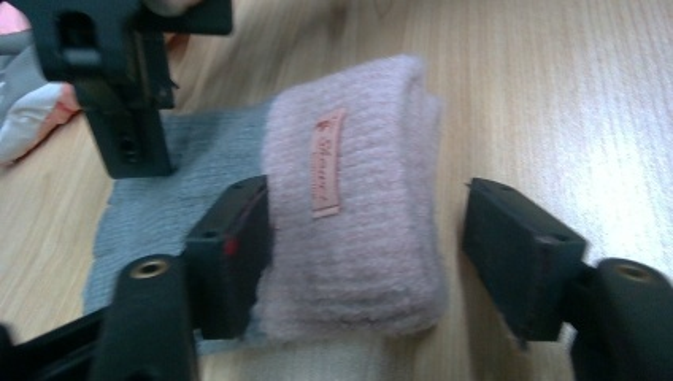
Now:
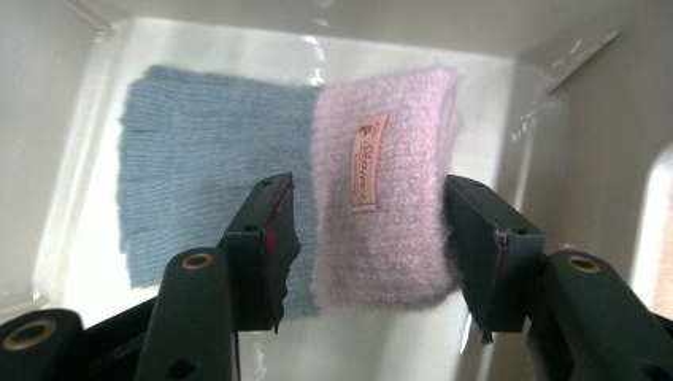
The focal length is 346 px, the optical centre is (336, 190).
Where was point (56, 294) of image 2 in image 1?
out of view
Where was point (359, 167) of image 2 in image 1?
moved
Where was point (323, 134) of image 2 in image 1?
moved
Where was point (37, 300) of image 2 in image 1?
out of view
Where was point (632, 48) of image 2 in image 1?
out of view
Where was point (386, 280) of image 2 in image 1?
moved
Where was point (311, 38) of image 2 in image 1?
out of view
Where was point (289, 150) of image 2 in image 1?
moved
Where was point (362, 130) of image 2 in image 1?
moved
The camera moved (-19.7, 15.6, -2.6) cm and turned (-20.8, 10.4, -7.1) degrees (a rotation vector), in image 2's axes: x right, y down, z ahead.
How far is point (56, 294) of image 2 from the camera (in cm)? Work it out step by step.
Same point in image 1: out of view, so can't triangulate
Depth ≈ 18.2 cm
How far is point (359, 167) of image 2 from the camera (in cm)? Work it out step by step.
Same point in image 1: it moved, so can't triangulate
Depth ≈ 9.6 cm
